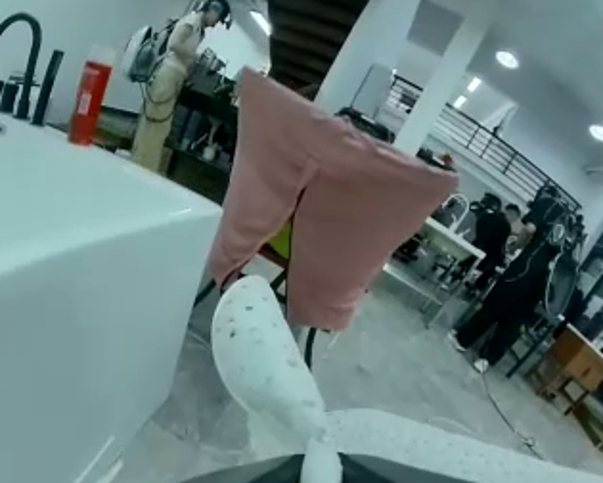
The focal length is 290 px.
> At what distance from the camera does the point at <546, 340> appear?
2.440 m
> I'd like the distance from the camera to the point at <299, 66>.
3.749 m
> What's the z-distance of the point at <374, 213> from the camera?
0.723 m
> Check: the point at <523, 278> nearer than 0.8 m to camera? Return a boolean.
false
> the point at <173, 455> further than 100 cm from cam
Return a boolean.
false
